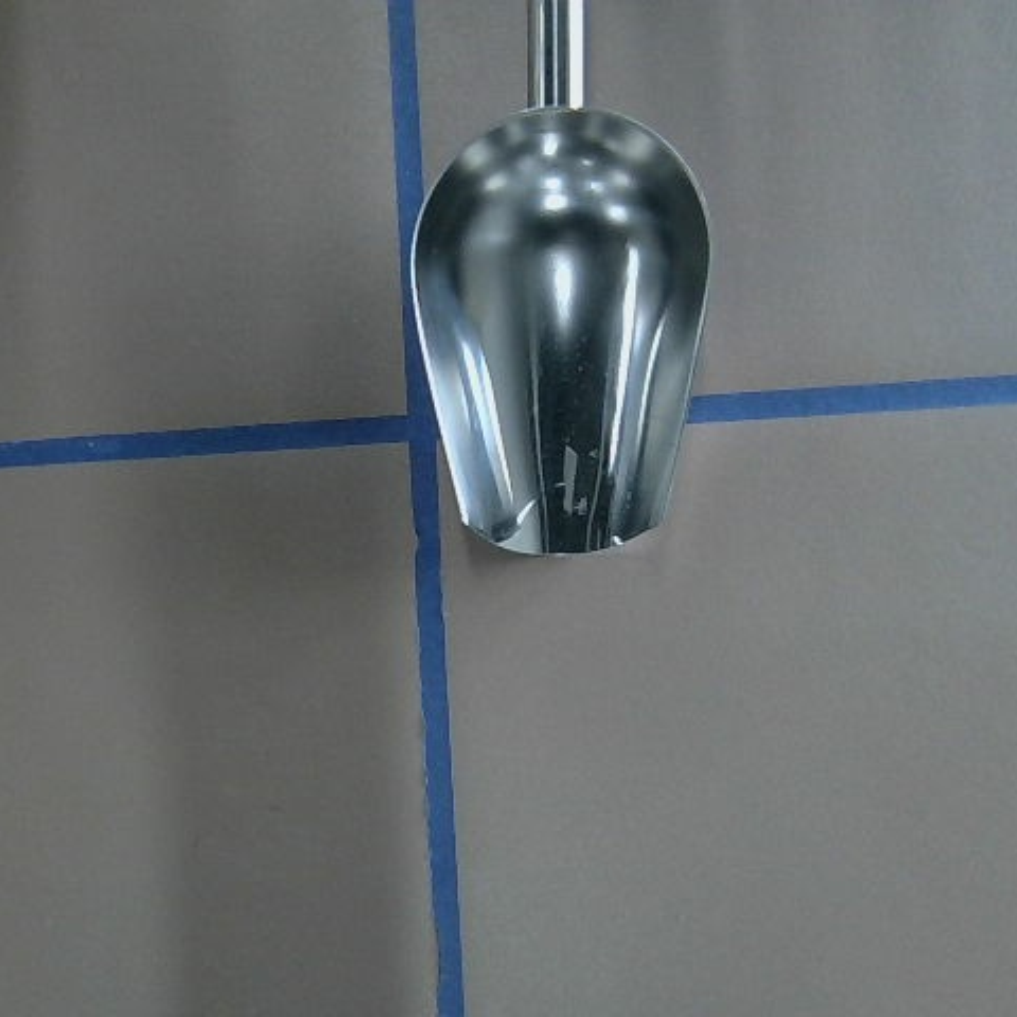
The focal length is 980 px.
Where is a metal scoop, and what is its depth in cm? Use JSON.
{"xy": [560, 359], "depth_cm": 33.1}
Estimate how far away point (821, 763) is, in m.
0.346
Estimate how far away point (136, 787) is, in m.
0.370
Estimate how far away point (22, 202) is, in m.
0.380
